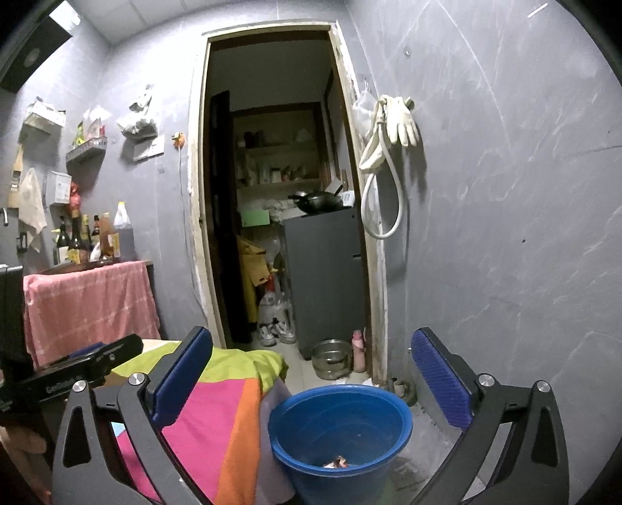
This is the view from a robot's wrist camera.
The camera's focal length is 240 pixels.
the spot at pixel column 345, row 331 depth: 52 in.
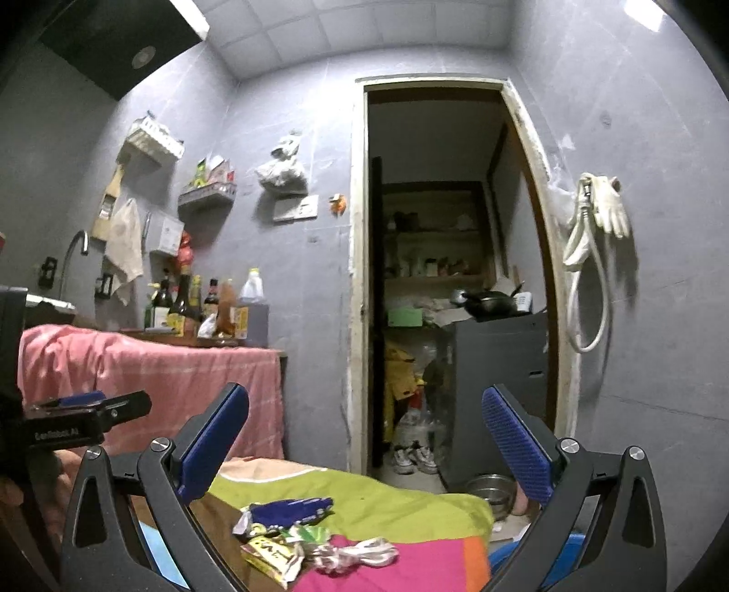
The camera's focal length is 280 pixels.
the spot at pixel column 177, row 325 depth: 29 in.
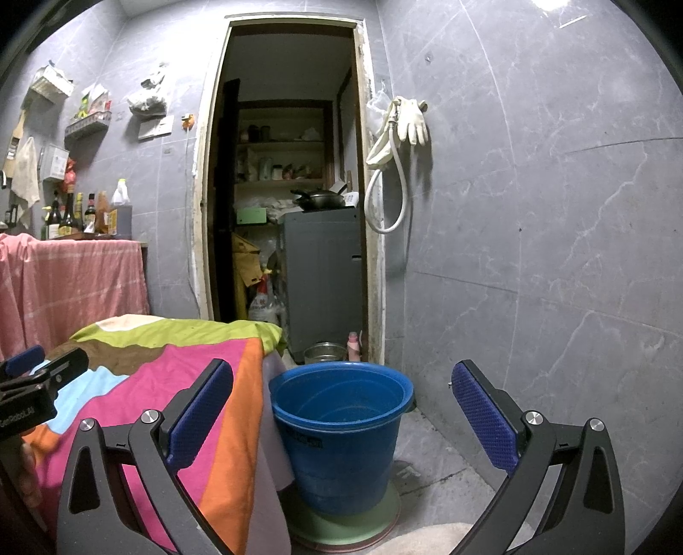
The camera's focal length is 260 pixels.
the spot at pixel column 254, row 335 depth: 18 in.
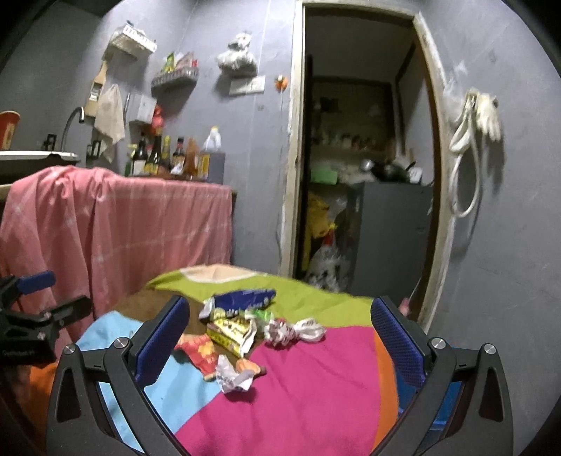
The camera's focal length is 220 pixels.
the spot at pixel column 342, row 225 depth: 69 in.
